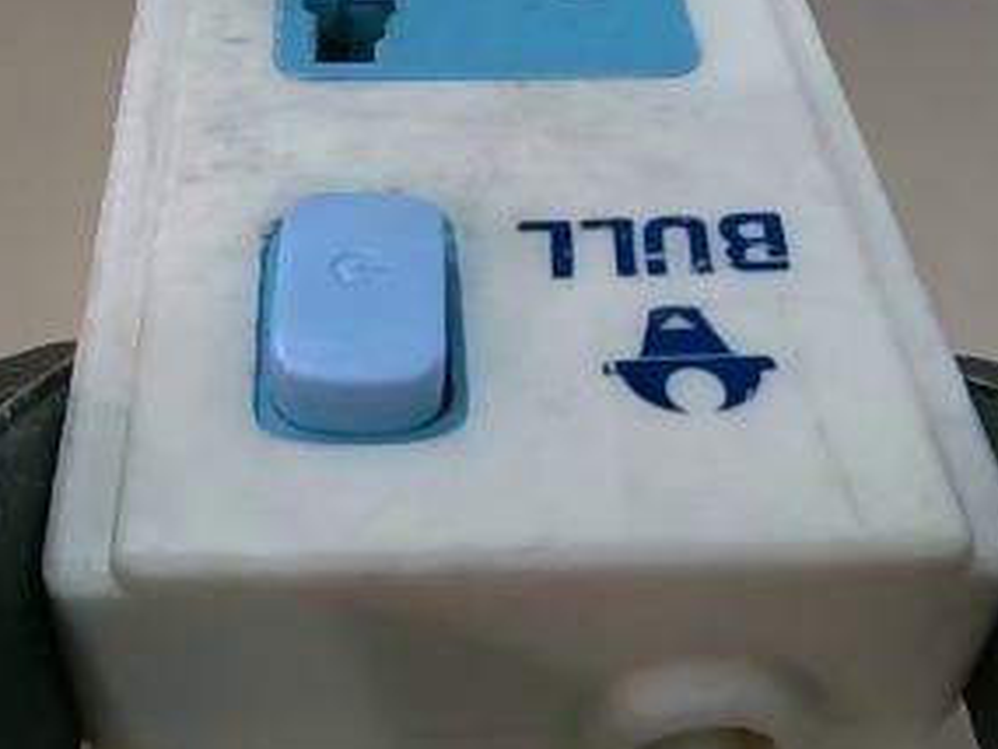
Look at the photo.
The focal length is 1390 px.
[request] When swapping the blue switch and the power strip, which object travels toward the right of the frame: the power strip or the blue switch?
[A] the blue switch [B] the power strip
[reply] A
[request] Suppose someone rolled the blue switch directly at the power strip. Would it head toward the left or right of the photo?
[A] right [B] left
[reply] A
